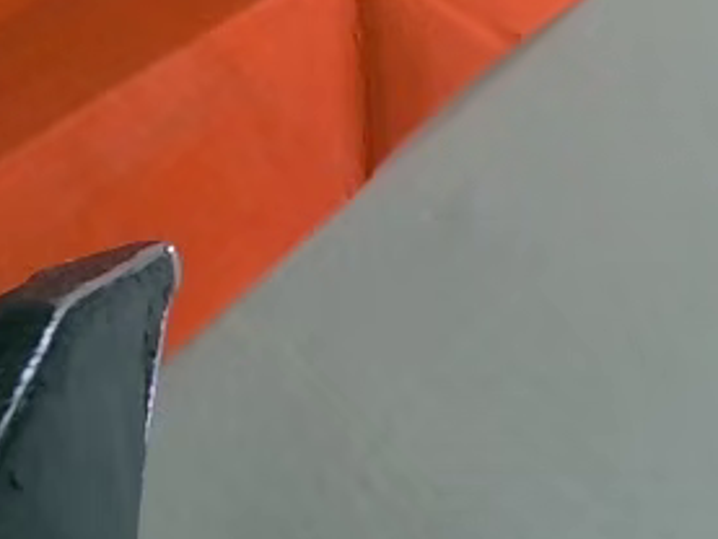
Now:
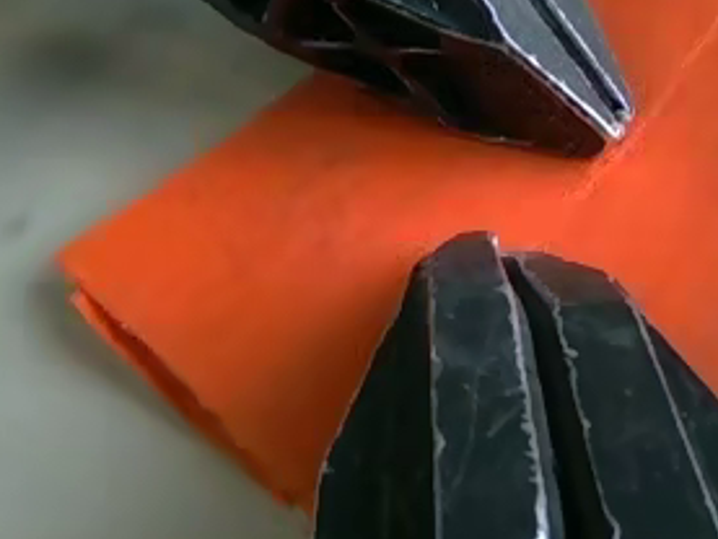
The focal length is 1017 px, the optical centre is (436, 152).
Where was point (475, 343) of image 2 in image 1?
on the gripper
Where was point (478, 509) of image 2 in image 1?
on the gripper
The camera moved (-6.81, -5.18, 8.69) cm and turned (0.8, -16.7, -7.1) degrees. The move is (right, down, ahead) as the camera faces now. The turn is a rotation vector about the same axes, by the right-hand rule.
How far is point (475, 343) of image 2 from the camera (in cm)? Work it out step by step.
Match in image 1: it moves with the camera, so can't triangulate
Estimated depth ≈ 7.2 cm
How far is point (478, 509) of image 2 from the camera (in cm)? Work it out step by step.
Match in image 1: it moves with the camera, so can't triangulate
Estimated depth ≈ 5.9 cm
